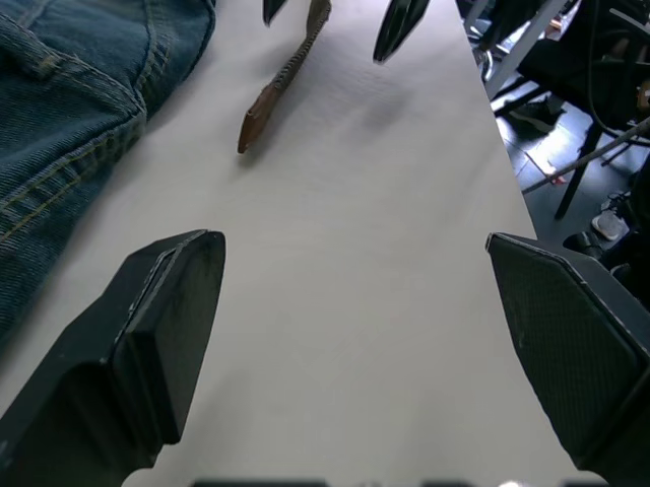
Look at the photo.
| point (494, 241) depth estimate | 4 inches |
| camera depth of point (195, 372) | 3 inches |
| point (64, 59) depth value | 8 inches |
